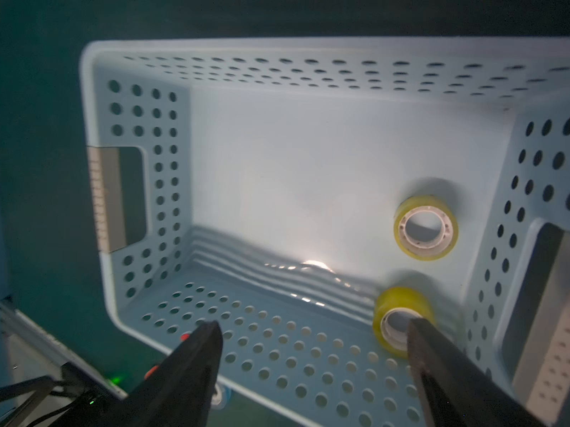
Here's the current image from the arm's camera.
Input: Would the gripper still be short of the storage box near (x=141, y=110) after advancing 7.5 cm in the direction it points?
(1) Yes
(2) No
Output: (1) Yes
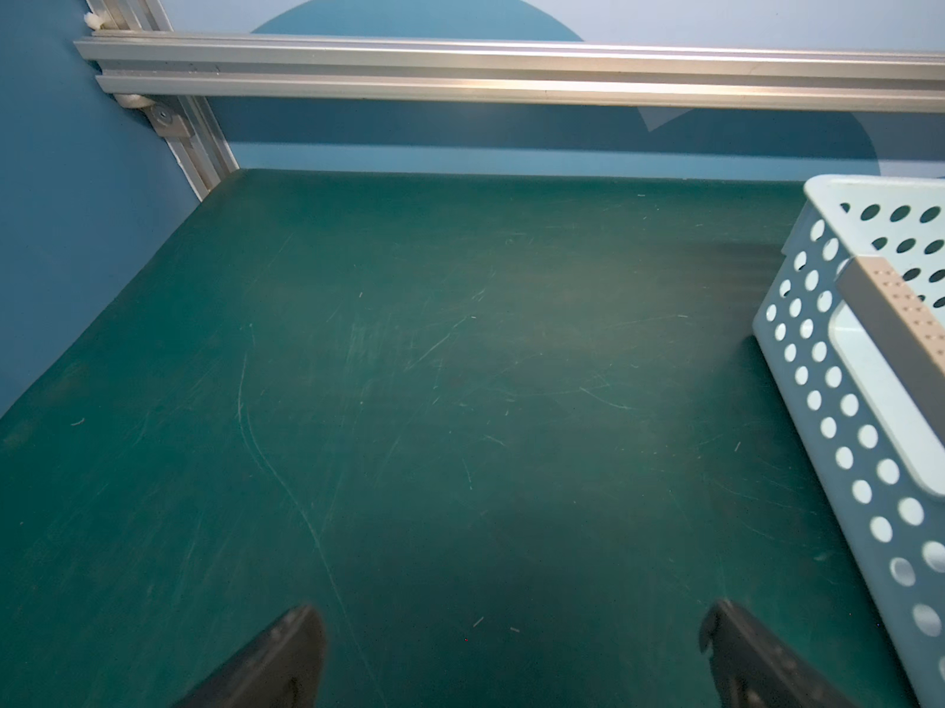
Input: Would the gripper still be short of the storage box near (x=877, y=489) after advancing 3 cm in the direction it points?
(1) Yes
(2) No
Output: (1) Yes
